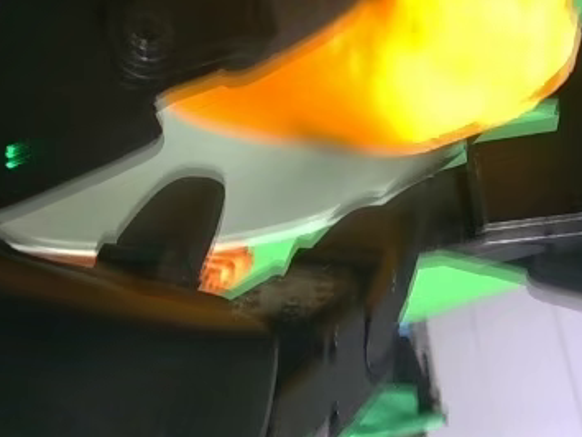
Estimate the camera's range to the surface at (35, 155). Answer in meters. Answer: Close to 0.073 meters.
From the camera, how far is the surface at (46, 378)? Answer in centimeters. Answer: I'd estimate 5.9 centimeters.
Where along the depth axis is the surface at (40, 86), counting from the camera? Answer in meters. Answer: Roughly 0.072 meters from the viewpoint.
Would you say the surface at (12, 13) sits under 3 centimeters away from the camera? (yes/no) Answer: no
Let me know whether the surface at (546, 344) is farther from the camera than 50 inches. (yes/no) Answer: yes
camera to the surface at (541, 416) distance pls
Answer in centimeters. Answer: It's roughly 232.2 centimeters from the lens.
